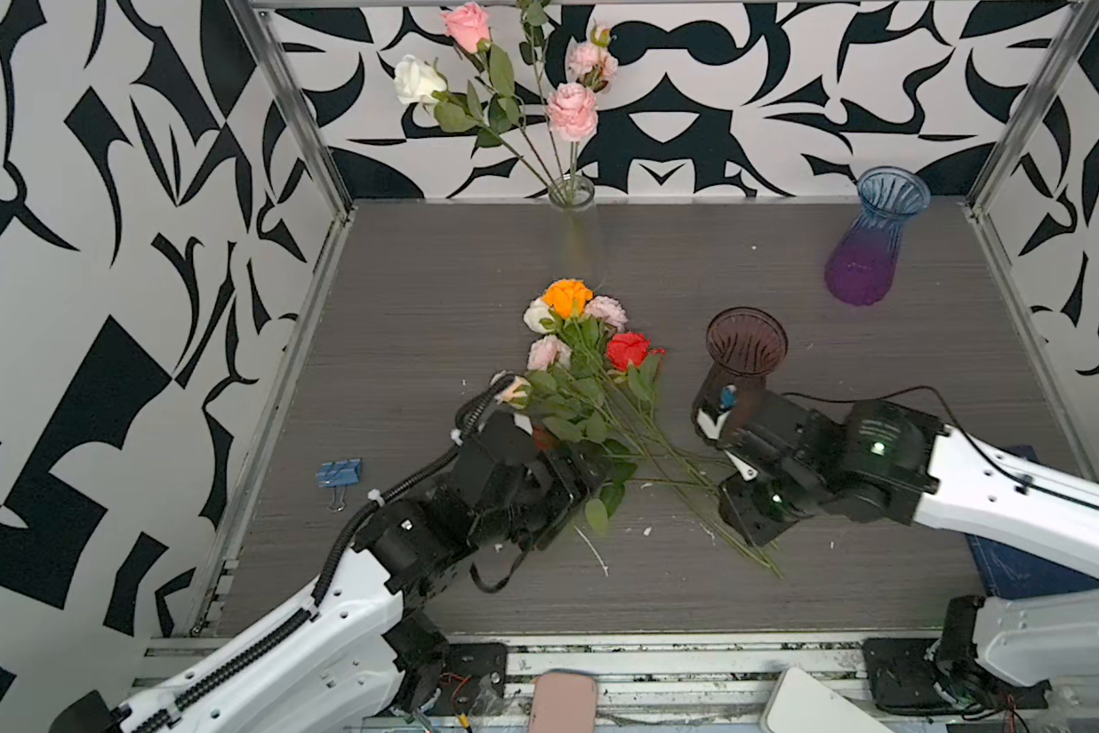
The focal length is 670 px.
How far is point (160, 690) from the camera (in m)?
0.443
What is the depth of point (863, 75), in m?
1.098
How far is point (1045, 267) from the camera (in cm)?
111.9
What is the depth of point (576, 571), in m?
0.838
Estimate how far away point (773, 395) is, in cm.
55.4
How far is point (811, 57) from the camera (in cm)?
107.8
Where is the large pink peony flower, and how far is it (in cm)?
(572, 108), 88.1 cm
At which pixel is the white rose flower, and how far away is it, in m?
(417, 80), 0.766 m
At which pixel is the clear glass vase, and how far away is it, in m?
(570, 191), 0.999 m
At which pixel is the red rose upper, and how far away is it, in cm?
(627, 350), 97.8 cm
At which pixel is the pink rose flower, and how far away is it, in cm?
(470, 24), 84.2 cm
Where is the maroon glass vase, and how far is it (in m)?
(744, 344), 0.838 m
